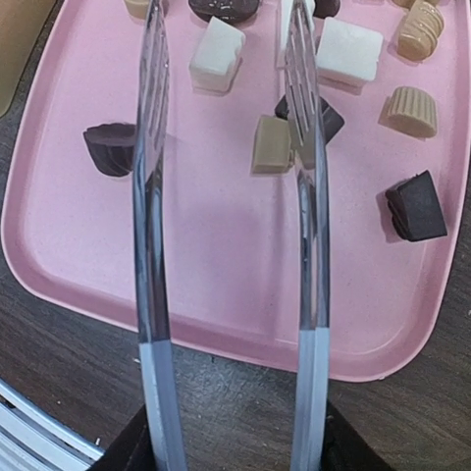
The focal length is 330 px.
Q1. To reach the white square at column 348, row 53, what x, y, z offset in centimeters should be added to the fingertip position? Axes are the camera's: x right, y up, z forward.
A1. (4.8, 13.2, 3.1)

